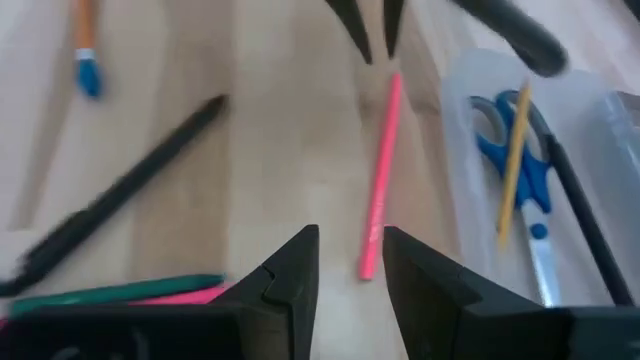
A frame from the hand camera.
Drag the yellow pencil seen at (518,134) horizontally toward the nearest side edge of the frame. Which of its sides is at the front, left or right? right
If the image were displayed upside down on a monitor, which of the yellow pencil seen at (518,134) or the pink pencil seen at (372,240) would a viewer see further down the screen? the yellow pencil
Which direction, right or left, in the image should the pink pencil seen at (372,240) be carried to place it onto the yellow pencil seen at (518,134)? right
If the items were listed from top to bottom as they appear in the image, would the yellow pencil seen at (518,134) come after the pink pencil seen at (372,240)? no
